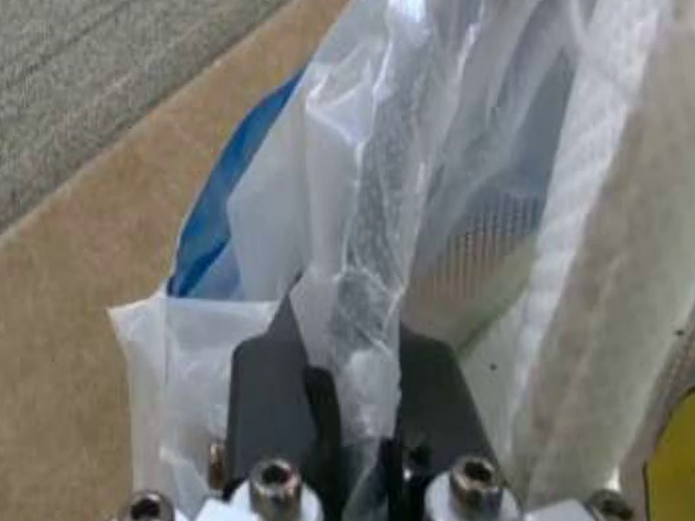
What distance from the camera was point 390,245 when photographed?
0.119 m

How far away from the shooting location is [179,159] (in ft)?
1.999

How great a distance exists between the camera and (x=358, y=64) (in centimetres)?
13.1

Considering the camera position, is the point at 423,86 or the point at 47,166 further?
the point at 47,166

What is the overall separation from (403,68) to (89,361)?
0.432 metres

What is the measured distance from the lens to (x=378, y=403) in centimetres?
11.4

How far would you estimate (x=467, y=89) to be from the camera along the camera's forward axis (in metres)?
0.141

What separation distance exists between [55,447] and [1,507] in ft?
0.157

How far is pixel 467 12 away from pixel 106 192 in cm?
49.2

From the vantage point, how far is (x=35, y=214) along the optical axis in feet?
1.733

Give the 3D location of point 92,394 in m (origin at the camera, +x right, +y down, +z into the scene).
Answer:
(-0.197, 0.078, 0.480)

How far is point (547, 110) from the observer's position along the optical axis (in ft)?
0.531

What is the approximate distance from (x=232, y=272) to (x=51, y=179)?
0.448 meters

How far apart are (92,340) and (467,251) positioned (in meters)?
0.403

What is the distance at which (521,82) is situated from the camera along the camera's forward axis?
15.6 cm

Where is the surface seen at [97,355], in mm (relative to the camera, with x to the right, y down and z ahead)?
(-198, 57, 495)

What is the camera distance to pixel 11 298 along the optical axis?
489 mm

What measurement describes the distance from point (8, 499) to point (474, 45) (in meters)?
0.422

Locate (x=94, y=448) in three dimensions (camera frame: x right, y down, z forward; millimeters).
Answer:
(-189, 106, 464)
